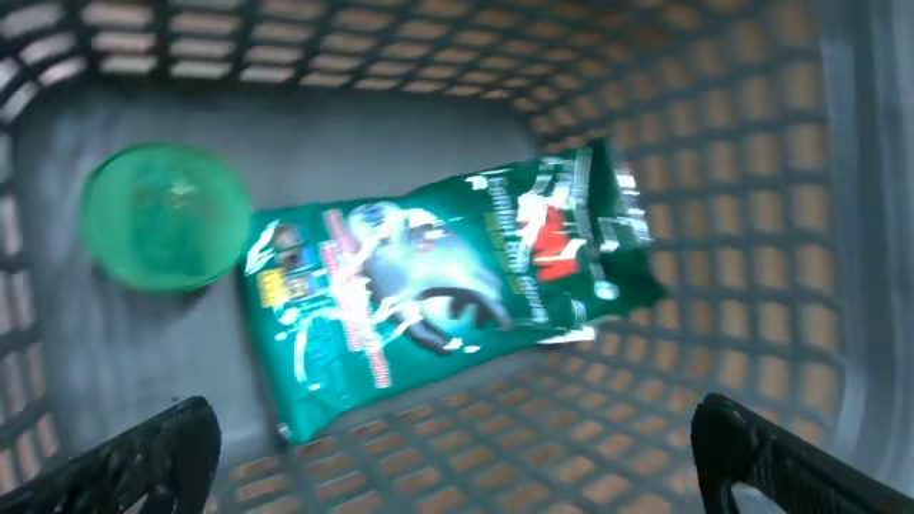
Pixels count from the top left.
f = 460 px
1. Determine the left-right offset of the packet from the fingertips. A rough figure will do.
1 cm to the left
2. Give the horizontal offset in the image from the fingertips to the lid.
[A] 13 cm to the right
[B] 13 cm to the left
[B]
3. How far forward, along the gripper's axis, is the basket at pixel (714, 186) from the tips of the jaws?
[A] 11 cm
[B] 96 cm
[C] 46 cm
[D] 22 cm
[D]
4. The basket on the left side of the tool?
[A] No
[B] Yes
[A]
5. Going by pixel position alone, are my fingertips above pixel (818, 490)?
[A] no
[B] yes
[B]
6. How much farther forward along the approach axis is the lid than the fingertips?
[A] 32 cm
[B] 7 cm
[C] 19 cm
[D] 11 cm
[D]
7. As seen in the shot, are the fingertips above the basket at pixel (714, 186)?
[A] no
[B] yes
[A]
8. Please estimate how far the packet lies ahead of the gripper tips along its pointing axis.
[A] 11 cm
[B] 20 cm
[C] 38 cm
[B]
